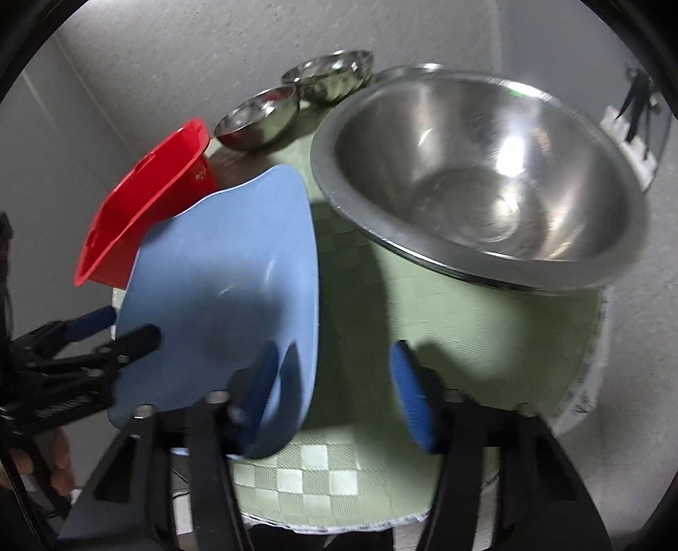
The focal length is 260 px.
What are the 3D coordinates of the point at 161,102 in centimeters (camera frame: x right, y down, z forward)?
(-80.3, -82.5, 79.2)

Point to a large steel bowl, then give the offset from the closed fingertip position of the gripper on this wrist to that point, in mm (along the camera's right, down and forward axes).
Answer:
[479, 178], offset (118, -120, 49)

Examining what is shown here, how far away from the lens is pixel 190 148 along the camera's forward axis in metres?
0.314

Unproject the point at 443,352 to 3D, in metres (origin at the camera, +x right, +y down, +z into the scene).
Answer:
(0.061, 0.041, 0.135)

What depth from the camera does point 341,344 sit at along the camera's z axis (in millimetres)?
155

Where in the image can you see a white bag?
[639, 158]

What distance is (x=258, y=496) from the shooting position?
4.54 inches

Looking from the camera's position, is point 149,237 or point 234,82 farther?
point 234,82

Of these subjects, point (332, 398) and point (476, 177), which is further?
point (476, 177)

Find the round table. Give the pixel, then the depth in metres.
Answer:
(466, 331), 0.137 metres

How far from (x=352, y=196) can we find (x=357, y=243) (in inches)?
2.89

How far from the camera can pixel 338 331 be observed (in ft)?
0.523

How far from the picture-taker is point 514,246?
0.150 metres

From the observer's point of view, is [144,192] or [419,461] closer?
[419,461]

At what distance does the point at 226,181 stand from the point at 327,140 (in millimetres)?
210

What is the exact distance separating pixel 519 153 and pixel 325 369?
21.8 centimetres

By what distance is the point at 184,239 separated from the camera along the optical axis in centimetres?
20.2

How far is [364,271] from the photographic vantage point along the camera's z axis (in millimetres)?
178

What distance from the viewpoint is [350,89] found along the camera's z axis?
0.293 meters

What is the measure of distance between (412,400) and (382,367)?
0.062 metres
